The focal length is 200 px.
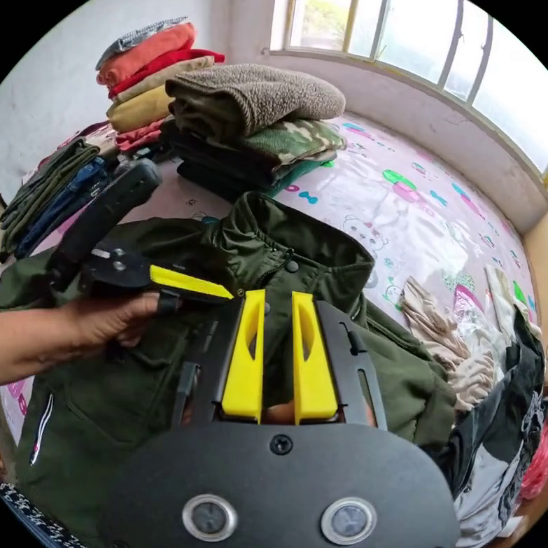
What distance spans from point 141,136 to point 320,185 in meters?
0.584

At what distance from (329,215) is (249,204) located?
0.216 m

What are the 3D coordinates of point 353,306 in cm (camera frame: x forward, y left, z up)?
(25.7, -11.0, -4.5)

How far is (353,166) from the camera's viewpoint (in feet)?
2.003

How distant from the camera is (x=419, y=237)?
0.448 meters

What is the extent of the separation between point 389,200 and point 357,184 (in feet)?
0.357

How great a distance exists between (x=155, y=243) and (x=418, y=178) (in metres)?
0.991

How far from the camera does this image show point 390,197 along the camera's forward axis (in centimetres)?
53.2

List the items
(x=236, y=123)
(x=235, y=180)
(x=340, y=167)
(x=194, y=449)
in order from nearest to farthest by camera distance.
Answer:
(x=194, y=449) < (x=236, y=123) < (x=235, y=180) < (x=340, y=167)

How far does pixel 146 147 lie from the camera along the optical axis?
18.96 inches

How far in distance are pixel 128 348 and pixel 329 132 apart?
530 mm

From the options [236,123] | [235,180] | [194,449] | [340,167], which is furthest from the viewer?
[340,167]

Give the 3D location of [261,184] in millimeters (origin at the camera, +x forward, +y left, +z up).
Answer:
(329, 23, 158)

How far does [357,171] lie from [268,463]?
75.3 centimetres

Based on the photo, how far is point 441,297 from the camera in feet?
1.146

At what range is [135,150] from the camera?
47.2 centimetres

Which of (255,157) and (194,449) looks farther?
(255,157)

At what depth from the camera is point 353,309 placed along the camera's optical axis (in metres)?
0.260

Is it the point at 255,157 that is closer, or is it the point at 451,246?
the point at 255,157

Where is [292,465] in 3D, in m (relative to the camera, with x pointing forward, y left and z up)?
(0.036, -0.005, -0.049)

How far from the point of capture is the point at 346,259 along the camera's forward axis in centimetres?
30.1

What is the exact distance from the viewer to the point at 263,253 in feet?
1.039

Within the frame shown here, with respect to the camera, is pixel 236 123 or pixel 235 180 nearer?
pixel 236 123
